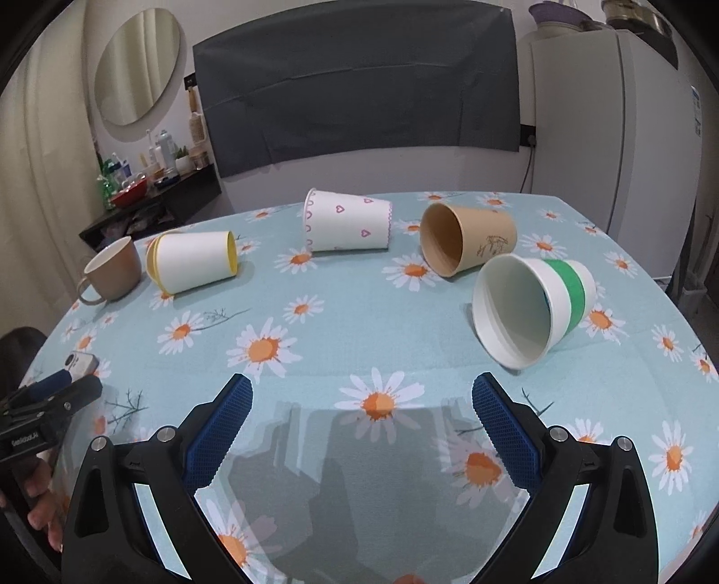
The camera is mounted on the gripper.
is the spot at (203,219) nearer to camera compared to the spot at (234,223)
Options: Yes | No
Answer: No
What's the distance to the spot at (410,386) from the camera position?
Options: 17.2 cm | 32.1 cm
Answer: 17.2 cm
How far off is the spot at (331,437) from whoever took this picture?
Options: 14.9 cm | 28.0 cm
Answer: 14.9 cm
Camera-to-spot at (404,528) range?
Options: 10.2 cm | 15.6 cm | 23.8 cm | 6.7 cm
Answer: 10.2 cm
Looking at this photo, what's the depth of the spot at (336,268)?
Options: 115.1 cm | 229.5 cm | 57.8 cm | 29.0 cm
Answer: 29.0 cm
